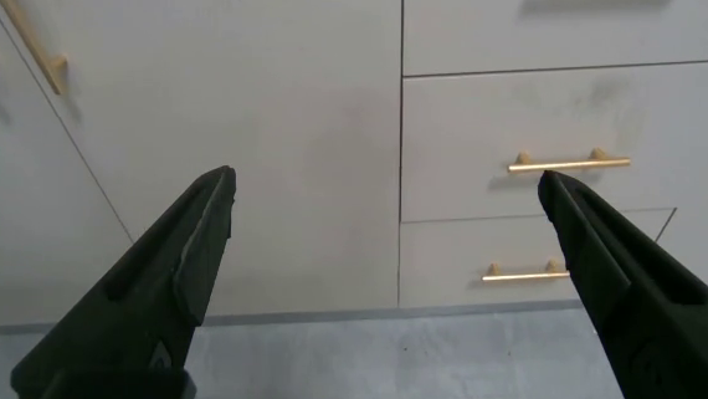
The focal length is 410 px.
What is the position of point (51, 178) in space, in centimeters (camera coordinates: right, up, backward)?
(-38.5, 2.7, -51.8)

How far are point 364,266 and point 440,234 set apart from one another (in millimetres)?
126

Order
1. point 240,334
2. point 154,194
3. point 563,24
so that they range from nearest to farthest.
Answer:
point 563,24
point 154,194
point 240,334

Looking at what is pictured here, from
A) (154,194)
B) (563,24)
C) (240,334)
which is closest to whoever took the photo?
(563,24)

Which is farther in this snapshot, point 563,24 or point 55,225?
point 55,225

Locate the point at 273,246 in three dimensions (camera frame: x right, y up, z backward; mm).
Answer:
(-115, -68, -588)

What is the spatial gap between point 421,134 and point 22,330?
877mm

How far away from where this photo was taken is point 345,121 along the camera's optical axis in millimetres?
446

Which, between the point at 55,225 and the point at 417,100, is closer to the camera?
the point at 417,100

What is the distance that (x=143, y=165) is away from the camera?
1.624ft

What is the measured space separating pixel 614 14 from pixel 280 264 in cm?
51.1

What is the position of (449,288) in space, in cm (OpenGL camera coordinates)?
(15.4, -14.4, -65.3)

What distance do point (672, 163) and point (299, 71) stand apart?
474 millimetres

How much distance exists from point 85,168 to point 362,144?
34.5 centimetres

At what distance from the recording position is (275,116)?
444 mm

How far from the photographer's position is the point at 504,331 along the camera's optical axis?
2.379ft

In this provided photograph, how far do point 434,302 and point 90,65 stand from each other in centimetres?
57.2

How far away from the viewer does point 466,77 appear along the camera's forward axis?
41.5 centimetres

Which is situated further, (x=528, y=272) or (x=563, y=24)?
(x=528, y=272)

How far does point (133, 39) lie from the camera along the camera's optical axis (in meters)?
0.39

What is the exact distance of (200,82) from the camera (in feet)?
1.37

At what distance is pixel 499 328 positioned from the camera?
2.385 feet

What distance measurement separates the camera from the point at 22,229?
588 millimetres
